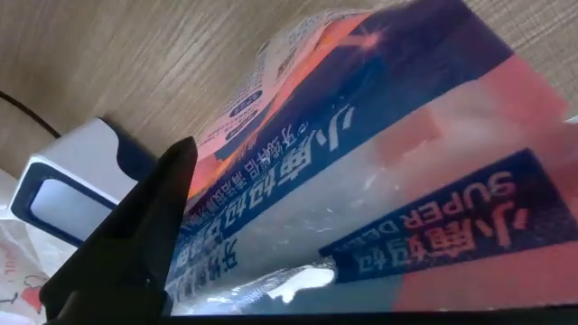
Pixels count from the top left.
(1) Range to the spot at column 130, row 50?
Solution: 202mm
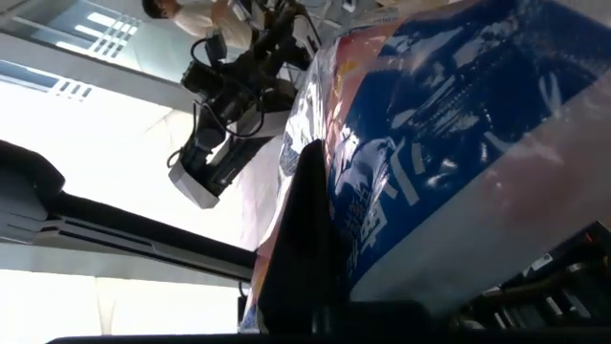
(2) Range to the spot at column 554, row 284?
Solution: 841mm
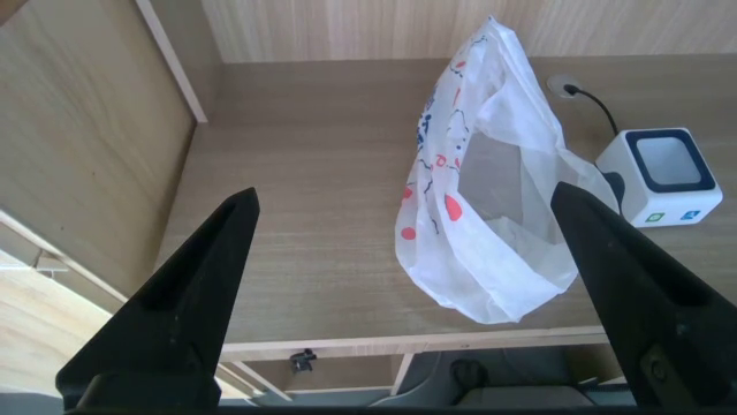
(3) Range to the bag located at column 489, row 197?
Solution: 464mm
